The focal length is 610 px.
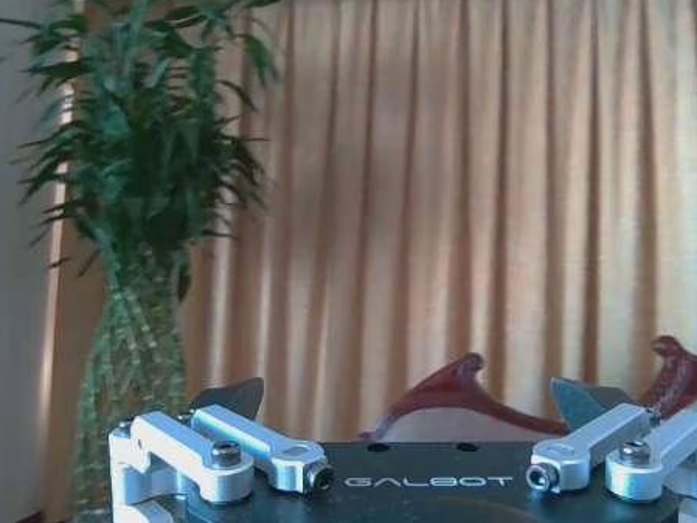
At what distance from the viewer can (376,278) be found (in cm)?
245.4

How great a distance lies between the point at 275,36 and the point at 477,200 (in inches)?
43.43

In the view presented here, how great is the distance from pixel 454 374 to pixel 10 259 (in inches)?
70.85

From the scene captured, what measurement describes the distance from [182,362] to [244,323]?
60.8 centimetres

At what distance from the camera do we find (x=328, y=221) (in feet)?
8.206

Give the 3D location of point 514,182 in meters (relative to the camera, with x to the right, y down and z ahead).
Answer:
(0.648, -0.309, 2.348)

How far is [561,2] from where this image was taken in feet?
7.695

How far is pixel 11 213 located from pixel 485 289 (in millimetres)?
1872

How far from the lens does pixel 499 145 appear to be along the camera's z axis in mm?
2368

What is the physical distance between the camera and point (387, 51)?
2.481m

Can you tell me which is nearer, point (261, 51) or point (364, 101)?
point (261, 51)

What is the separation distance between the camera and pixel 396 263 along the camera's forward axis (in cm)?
244.2

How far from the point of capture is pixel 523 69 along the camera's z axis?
2361 mm

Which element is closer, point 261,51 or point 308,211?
point 261,51

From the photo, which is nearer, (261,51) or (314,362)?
(261,51)

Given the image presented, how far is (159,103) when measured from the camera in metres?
1.795

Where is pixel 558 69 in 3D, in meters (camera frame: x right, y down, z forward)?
(0.822, -0.755, 2.338)

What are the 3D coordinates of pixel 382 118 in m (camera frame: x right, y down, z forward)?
(0.141, -0.582, 2.475)

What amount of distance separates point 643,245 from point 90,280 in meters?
2.237

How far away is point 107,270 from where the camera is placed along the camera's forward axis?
187.2 centimetres

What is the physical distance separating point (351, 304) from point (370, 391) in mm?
353
